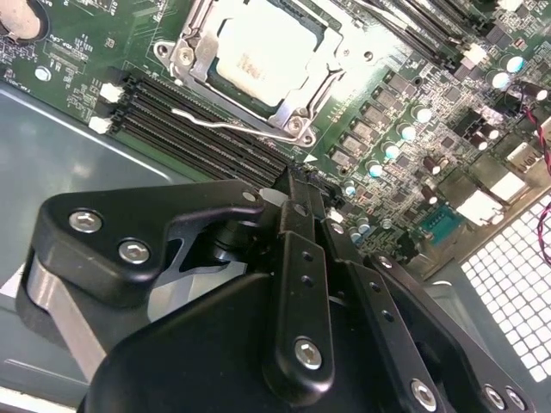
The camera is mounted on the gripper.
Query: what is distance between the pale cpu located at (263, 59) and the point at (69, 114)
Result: 11.9 cm
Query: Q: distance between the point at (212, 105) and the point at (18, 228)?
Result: 18.0 cm
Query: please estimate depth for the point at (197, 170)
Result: 21.6 cm
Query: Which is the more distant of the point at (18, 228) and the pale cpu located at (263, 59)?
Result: The point at (18, 228)
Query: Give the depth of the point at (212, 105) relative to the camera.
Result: 19.4 cm
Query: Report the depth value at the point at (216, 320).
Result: 6.9 cm
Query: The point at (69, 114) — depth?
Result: 19.9 cm
